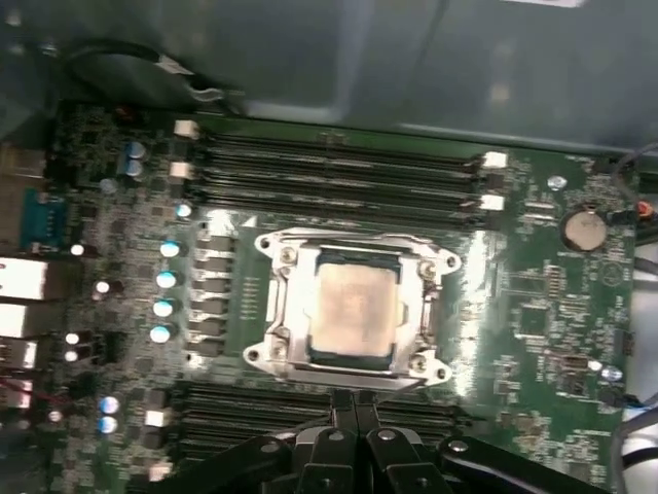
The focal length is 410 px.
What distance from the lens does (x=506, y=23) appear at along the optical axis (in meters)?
0.117

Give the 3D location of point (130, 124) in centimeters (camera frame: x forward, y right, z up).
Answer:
(20.7, -10.0, 6.5)

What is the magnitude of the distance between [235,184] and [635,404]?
8.51 inches

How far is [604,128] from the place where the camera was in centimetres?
18.2

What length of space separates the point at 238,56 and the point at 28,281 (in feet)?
0.426

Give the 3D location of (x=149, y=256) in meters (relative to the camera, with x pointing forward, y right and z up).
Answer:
(0.203, -0.088, -0.003)

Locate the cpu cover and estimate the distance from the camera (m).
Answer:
(416, 309), 0.198 m

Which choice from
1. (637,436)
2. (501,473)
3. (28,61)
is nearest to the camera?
(501,473)

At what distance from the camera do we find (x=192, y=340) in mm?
201

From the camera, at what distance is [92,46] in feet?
0.483

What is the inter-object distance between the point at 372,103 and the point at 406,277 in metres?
0.082

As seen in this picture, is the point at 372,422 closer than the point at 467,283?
Yes

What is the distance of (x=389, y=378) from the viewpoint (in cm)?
20.0

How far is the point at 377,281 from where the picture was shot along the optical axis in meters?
0.197

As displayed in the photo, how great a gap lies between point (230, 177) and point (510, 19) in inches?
5.37

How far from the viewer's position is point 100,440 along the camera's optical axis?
0.653 feet

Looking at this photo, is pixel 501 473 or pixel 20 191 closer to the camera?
pixel 501 473

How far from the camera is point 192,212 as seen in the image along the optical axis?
8.03 inches
